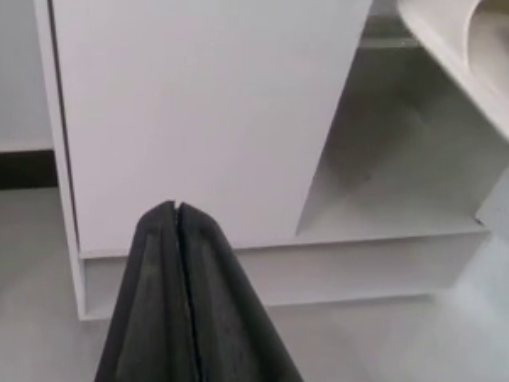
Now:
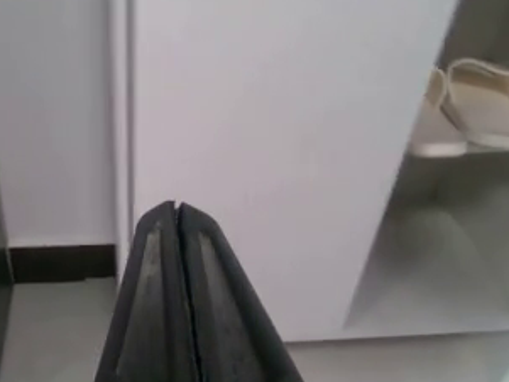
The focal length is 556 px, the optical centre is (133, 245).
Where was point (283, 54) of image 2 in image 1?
out of view
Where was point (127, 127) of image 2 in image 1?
[50, 20]
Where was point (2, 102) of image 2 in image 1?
out of view
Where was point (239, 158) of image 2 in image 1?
[176, 54]
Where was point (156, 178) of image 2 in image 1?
[87, 78]
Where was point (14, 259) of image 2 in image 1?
out of view
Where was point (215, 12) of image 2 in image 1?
out of view
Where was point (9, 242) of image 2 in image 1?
out of view
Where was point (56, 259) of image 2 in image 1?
[11, 166]
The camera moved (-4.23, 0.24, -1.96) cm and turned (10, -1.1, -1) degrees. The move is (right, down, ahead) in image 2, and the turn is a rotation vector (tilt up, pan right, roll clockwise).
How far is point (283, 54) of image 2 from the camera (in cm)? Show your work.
In image 1: out of view, so can't triangulate
Depth ≈ 38.3 cm
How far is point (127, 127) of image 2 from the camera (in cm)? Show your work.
In image 1: (50, 20)
Lens distortion: small
With the camera's turn undone = (50, 20) rotated by (-10, 1.1, 1) degrees = (68, 126)
Shift in x = 68 − 127 = -59 px
Pixels from centre = 68 − 133 = -65 px
Depth = (focal length × move right − pixels from centre × move ahead) / shift = (556 × (-4.23) − (-65) × (-1.96)) / (-59) = (-2351.88 − 127.4) / (-59) = -2479.28 / (-59) = 42.0 cm
